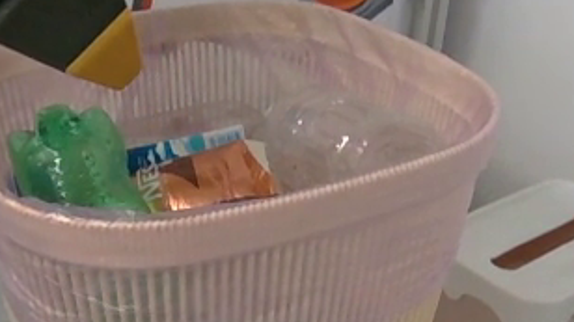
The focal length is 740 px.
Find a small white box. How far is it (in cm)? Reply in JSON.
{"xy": [560, 263], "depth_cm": 59.0}
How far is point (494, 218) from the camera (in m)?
0.648
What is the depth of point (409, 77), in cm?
40.5
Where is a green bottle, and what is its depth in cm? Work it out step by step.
Pixel: (69, 162)
Opposite edges: (11, 150), (126, 160)
Span in the image = √((126 − 11)² + (160 − 150)²) = 115 px
Real span ≈ 5.7 cm
Distance from the camera = focal length × real span / span in the image = 740 × 5.7 / 115 = 36.7 cm
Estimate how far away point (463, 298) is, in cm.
60.4
